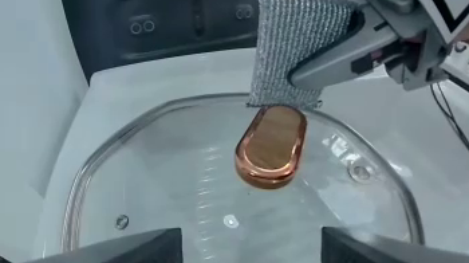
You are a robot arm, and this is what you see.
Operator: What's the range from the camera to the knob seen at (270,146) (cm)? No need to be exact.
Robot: Approximately 12 centimeters.
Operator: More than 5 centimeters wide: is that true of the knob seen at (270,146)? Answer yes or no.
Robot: No
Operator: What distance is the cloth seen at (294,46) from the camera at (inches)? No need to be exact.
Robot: I'd say 7 inches.
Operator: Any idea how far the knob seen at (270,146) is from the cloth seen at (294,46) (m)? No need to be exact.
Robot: It's about 0.11 meters.
